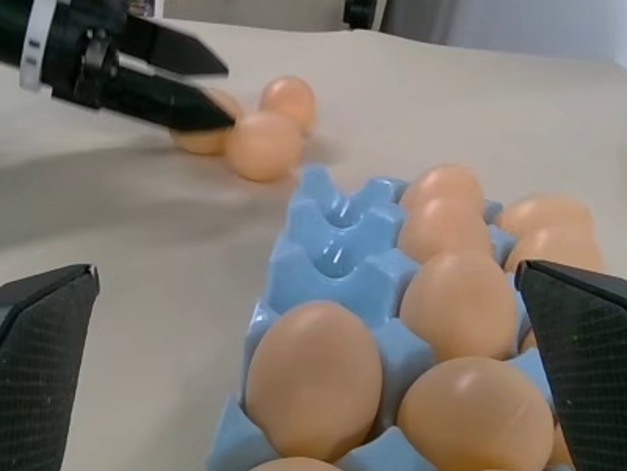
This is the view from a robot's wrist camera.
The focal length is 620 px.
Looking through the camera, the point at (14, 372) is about 7 centimeters away.
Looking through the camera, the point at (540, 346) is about 10 centimeters away.
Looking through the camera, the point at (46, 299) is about 8 centimeters away.
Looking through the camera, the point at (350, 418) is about 16 centimeters away.
